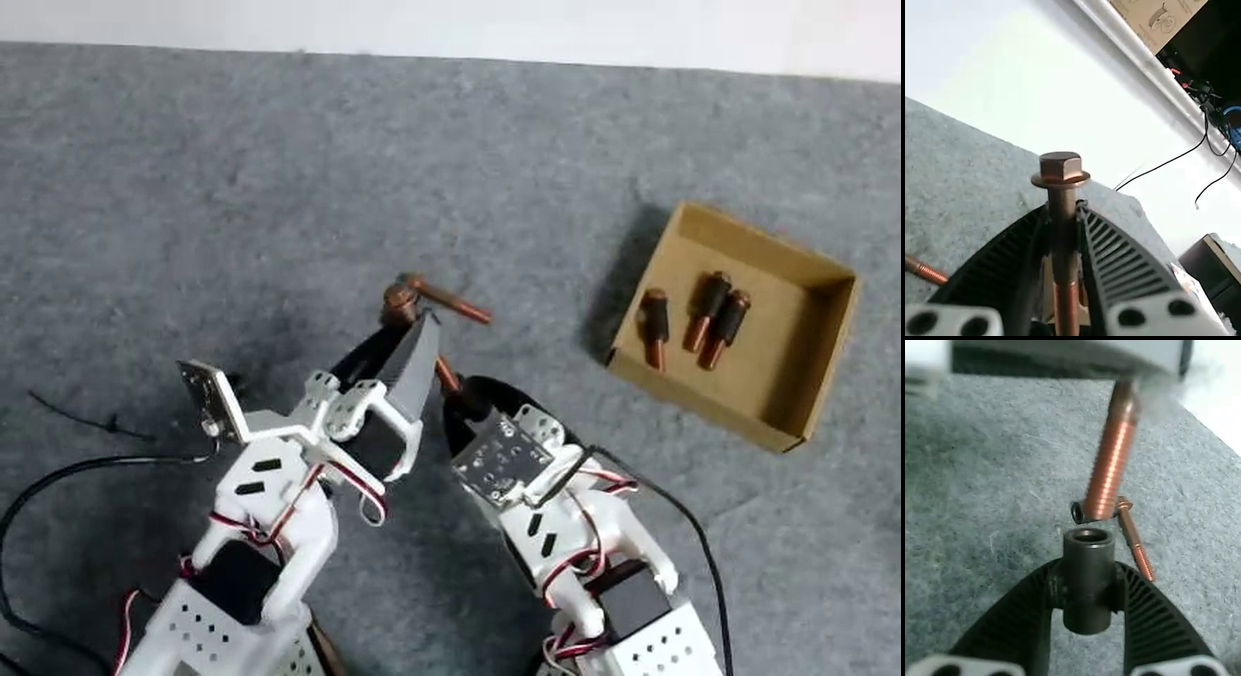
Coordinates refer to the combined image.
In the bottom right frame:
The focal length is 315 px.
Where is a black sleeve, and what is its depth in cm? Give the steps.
Location: (1087, 585)
Edges: (1083, 527), (1083, 634)
Apparent size = 634 − 527 = 107 px
True size ≈ 3.9 cm
Distance from the camera = focal length × true size ÷ apparent size = 315 × 3.9 ÷ 107 = 11.5 cm
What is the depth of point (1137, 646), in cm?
8.4
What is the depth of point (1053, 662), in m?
0.176
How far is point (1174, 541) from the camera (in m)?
0.282
